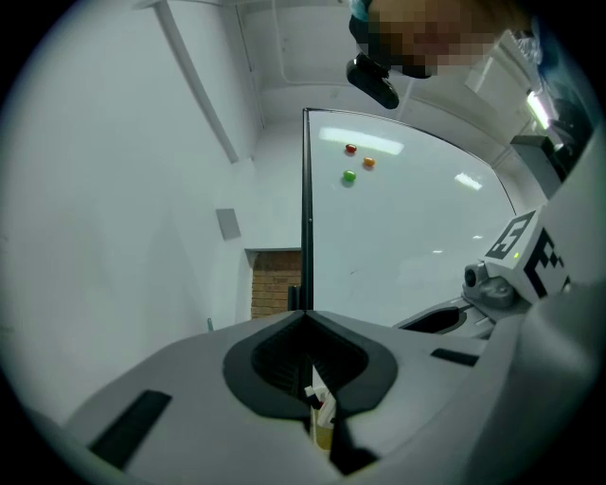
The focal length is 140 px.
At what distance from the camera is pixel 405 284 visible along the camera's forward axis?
0.215m

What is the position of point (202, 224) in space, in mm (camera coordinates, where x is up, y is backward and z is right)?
(108, -723, -587)

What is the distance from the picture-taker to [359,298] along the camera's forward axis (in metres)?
0.210

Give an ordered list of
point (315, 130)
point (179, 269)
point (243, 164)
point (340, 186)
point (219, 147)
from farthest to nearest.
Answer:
point (243, 164) > point (219, 147) > point (179, 269) > point (315, 130) > point (340, 186)

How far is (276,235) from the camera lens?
1.005 m

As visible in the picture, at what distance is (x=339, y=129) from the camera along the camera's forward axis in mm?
345

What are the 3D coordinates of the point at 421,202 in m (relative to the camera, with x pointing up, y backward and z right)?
(0.094, -0.269, 0.274)

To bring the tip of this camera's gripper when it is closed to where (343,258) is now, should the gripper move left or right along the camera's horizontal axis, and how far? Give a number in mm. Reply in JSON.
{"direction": "right", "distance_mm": 58}

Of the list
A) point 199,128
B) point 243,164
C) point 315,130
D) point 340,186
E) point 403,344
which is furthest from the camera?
point 243,164

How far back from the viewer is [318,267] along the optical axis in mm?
225

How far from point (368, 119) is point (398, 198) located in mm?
344

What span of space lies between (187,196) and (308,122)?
0.674m

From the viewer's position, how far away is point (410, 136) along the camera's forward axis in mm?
359

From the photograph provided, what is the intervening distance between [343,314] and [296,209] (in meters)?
0.938

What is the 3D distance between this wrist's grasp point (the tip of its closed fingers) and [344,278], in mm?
125

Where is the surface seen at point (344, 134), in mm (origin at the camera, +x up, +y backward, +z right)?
(306, -338, 114)

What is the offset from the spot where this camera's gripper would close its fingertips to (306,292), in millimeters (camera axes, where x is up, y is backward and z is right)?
(-22, -100, -4)

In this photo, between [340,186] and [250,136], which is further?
[250,136]

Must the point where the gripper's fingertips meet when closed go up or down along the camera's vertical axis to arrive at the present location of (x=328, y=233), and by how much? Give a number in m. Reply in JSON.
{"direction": "up", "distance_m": 0.069}

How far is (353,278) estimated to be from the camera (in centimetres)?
22.0

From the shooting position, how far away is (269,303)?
100.2cm

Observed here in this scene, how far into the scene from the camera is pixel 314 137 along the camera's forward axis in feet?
1.076

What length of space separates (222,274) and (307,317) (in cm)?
94.5

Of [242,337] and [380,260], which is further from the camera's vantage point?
[380,260]

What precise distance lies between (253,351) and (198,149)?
1.016 metres

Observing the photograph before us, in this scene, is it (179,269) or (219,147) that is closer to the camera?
(179,269)

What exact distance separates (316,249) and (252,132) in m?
1.579
